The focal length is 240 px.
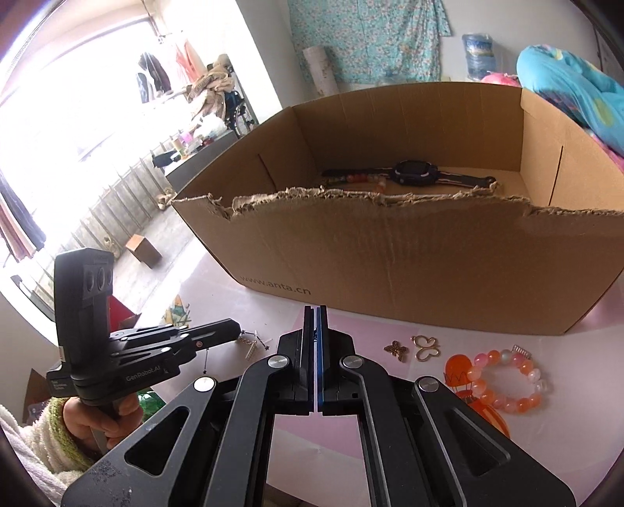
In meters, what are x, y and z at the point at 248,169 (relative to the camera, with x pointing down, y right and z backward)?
(-0.090, -0.071, -0.225)

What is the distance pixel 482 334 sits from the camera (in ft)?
0.405

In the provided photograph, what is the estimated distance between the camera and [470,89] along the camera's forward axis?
0.549 ft

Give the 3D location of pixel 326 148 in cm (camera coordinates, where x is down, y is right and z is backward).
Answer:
(-15.0, 1.1, -30.9)

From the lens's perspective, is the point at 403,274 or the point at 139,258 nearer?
the point at 403,274

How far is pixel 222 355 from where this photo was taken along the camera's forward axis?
177 mm

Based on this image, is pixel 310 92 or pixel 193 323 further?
pixel 310 92

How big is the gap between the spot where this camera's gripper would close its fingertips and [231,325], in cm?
8.2

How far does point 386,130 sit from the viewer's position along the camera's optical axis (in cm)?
25.4

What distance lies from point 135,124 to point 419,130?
2.474 m

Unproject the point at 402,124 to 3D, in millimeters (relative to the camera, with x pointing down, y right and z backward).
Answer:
(-156, 99, -239)

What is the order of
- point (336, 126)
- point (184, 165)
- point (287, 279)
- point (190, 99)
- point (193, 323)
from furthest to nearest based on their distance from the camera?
point (190, 99), point (184, 165), point (336, 126), point (193, 323), point (287, 279)

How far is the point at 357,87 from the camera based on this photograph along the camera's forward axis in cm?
162.4

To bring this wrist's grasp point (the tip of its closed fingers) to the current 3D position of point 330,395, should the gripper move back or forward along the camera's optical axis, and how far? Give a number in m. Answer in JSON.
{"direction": "back", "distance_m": 0.065}

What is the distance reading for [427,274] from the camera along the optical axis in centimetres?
10.6

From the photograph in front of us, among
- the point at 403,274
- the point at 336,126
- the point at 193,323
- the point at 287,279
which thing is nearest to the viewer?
the point at 403,274

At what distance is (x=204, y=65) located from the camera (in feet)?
5.100

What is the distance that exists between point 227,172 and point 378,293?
16.9cm

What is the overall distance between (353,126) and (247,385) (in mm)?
295

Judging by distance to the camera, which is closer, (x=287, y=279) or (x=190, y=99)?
(x=287, y=279)

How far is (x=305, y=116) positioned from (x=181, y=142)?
1.536 meters

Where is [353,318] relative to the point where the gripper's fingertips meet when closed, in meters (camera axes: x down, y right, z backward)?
(0.006, 0.023, -0.034)

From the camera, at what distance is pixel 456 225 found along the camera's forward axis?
0.080 metres

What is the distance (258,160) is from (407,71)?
193.1cm

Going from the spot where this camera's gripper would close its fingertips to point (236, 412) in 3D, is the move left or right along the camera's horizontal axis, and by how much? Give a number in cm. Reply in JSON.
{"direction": "left", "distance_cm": 2.3}

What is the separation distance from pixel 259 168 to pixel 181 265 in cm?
16.5

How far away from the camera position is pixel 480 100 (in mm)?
170
